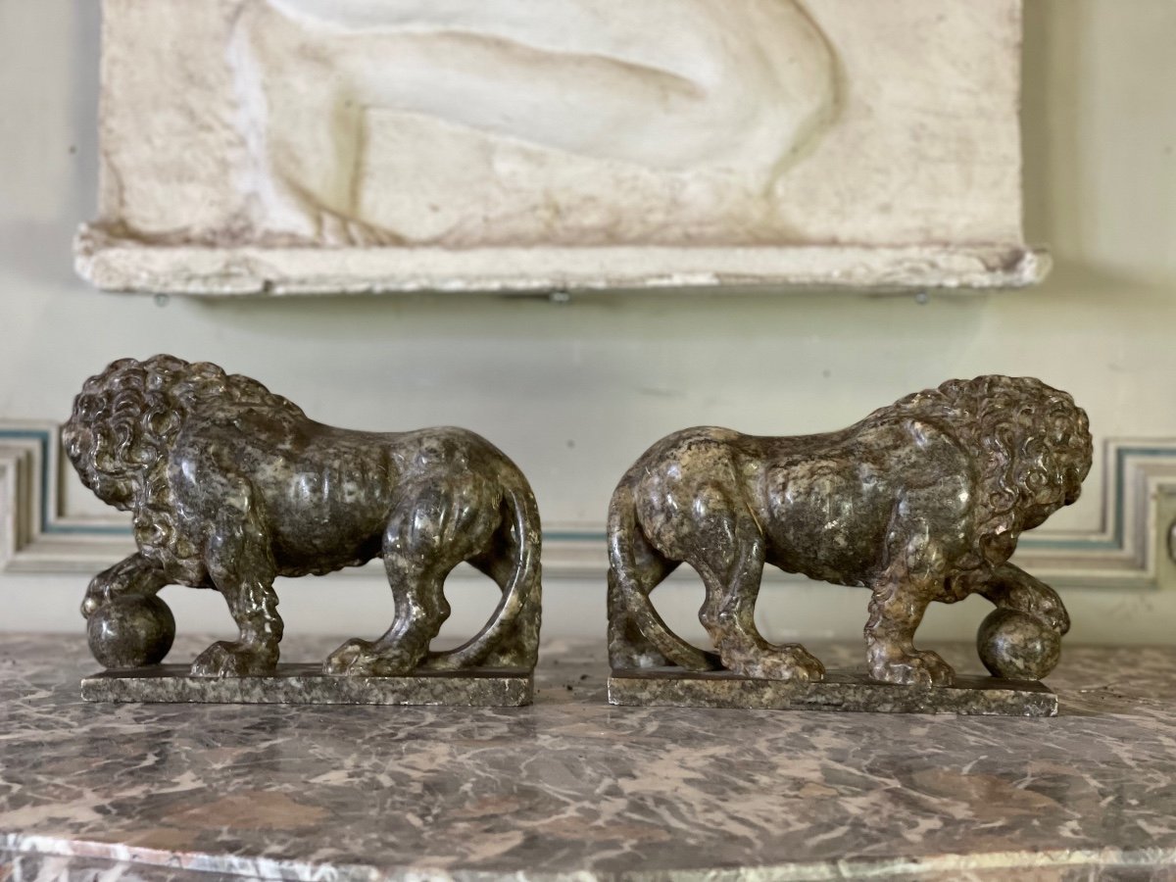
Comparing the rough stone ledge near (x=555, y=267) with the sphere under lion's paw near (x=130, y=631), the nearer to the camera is the sphere under lion's paw.
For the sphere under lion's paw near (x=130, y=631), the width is 5.9 cm.
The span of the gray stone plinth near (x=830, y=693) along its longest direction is 28.4 cm.
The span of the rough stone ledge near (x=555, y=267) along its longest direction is 76.7 cm.
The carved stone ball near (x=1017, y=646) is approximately 5.7 cm in width.
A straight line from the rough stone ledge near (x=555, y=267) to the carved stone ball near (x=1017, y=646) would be 47.1 cm long.
